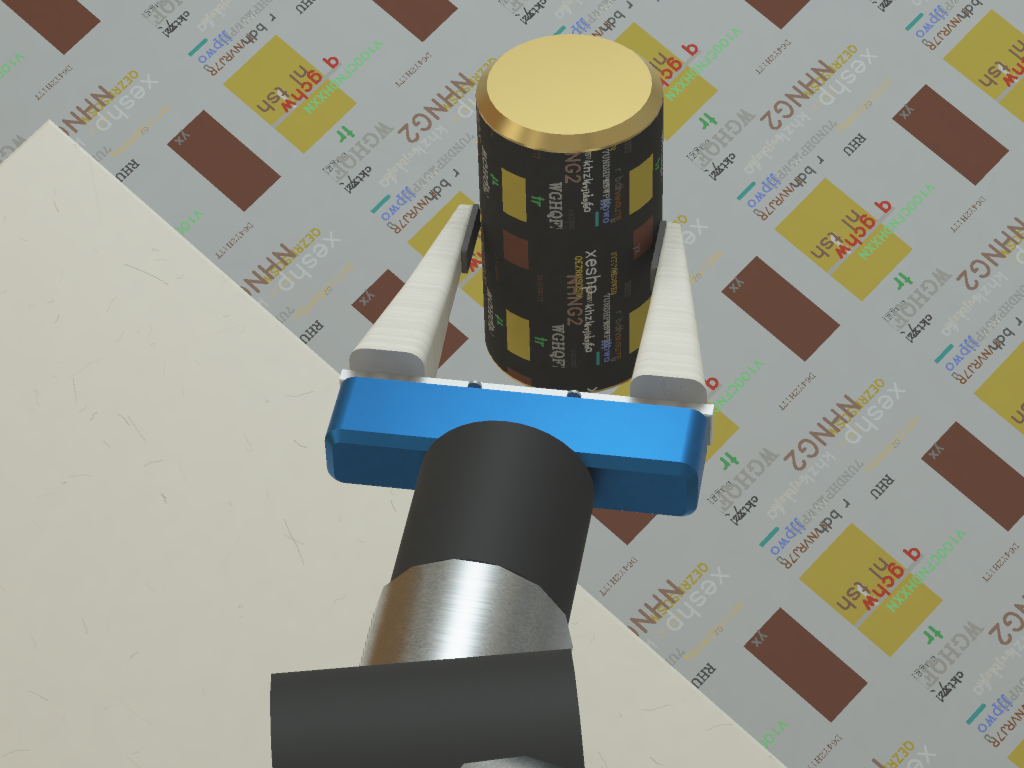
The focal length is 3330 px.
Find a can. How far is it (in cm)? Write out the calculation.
Position in the image: (568, 208)
Endpoints: (480, 213), (662, 213)
Apparent size = 662 - 480 = 182 px
Real size: about 6.5 cm
Distance = focal length * real size / apparent size = 3330 * 6.5 / 182 = 118.9 cm
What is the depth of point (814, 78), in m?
2.337
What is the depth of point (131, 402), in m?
1.479
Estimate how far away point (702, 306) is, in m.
2.274
